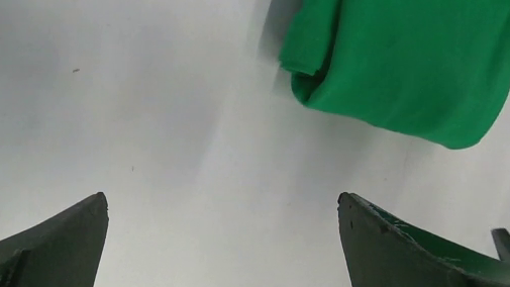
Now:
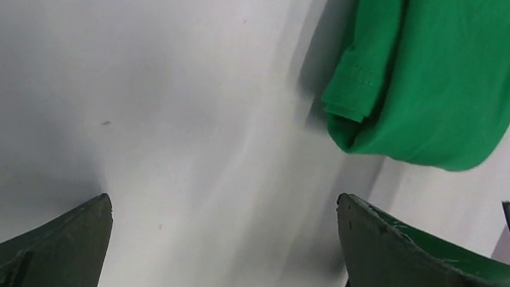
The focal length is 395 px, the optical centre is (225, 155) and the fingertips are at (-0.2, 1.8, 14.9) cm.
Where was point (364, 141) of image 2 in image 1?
[318, 95]
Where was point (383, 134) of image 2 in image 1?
[335, 87]
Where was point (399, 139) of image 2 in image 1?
[358, 95]
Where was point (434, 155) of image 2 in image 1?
[415, 119]
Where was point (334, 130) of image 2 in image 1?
[296, 88]
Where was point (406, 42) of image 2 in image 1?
[347, 1]
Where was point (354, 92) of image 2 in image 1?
[303, 47]
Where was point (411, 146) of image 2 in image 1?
[381, 106]
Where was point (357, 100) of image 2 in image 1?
[305, 54]
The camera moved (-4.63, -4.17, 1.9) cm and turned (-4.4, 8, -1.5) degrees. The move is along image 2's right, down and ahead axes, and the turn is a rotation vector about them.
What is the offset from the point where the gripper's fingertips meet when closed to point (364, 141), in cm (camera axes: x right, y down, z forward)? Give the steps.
In image 1: (318, 95)
Lens distortion: small
Corrected for the turn = (318, 95) rotated by (4.4, -8, 1.5) degrees = (264, 67)
Disparity in x = 264 - 364 = -100 px
Pixels from centre = 264 - 225 = 39 px
Depth = (focal length · move right - pixels from centre · move ahead) / disparity = (395 · (-4.63) - 39 · 1.9) / (-100) = (-1828.85 - 74.1) / (-100) = -1902.95 / (-100) = 19.0 cm
Right of the camera = (x - centre x) · depth / focal length = (364 - 225) · 19.0 / 395 = 6.7 cm
Down from the camera = (y - centre y) · depth / focal length = (141 - 155) · 19.0 / 395 = -0.7 cm
Offset = (right, down, depth) - fingertips = (6.7, -0.7, 19.0) - (-0.2, 1.8, 14.9) = (6.9, -2.5, 4.1) cm
Between the fingers? no
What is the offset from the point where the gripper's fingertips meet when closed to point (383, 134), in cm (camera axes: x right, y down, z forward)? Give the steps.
In image 1: (335, 87)
Lens distortion: small
Corrected for the turn = (335, 87) rotated by (4.4, -8, 1.5) degrees = (281, 60)
Disparity in x = 281 - 383 = -102 px
Pixels from centre = 281 - 225 = 56 px
Depth = (focal length · move right - pixels from centre · move ahead) / disparity = (395 · (-4.63) - 56 · 1.9) / (-102) = (-1828.85 - 106.4) / (-102) = -1935.25 / (-102) = 19.0 cm
Right of the camera = (x - centre x) · depth / focal length = (383 - 225) · 19.0 / 395 = 7.6 cm
Down from the camera = (y - centre y) · depth / focal length = (134 - 155) · 19.0 / 395 = -1.0 cm
Offset = (right, down, depth) - fingertips = (7.6, -1.0, 19.0) - (-0.2, 1.8, 14.9) = (7.8, -2.8, 4.1) cm
Between the fingers? no
